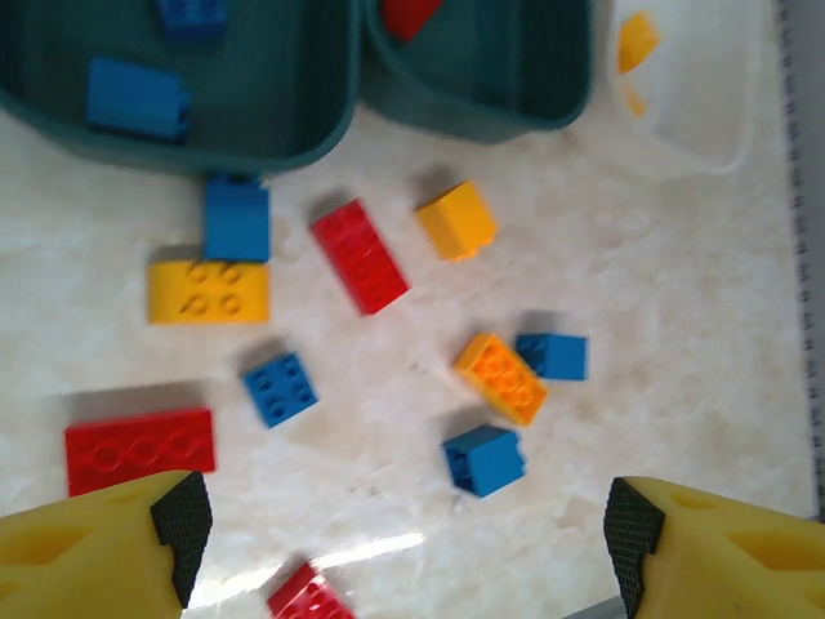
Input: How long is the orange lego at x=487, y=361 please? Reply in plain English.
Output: About 6.7 centimeters.
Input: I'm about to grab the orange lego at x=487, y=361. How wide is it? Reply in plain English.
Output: 3.5 centimeters
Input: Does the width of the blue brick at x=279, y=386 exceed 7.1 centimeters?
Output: no
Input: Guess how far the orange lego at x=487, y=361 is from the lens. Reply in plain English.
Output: Roughly 33.6 centimeters.
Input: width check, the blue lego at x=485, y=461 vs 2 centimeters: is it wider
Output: yes
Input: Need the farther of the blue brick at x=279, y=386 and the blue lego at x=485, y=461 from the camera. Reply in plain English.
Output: The blue lego is farther.
